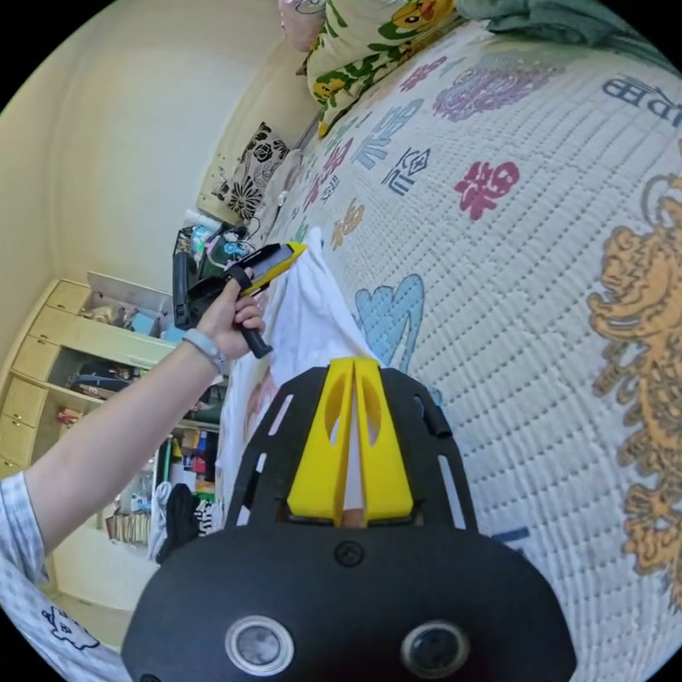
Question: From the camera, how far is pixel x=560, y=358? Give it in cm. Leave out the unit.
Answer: 7.7

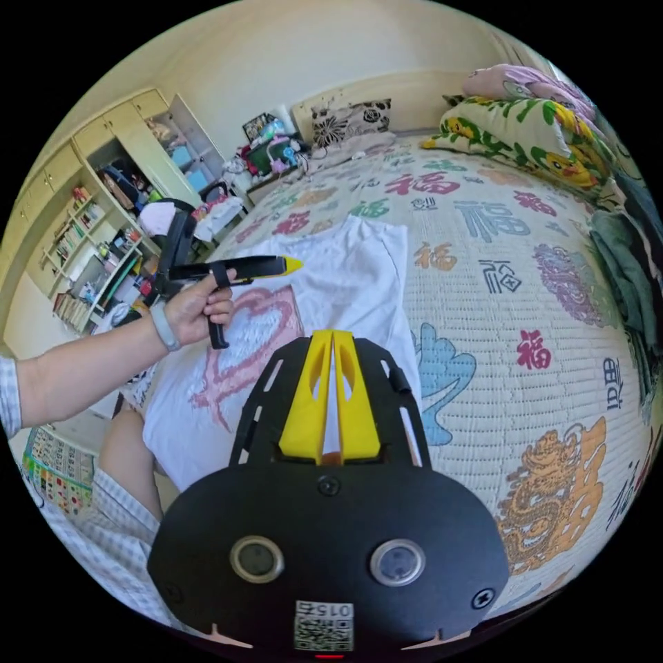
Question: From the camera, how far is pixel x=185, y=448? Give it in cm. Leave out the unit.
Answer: 26.9

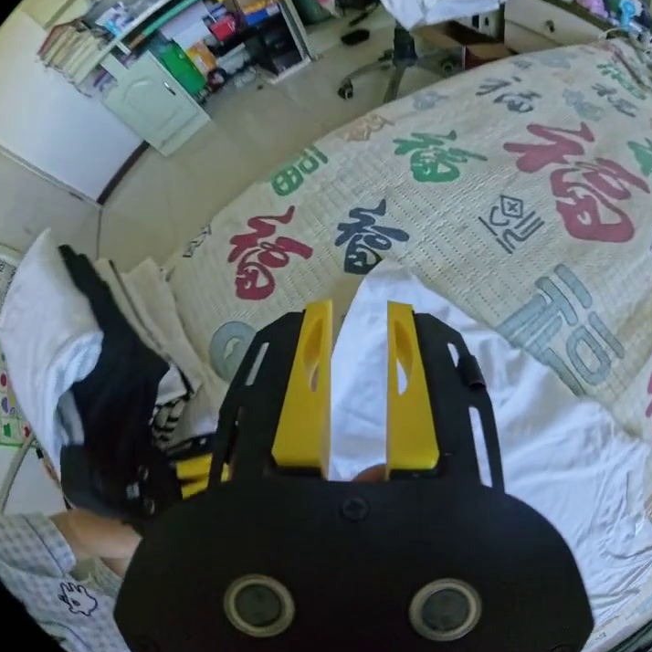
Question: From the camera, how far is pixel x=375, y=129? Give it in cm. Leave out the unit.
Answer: 29.6

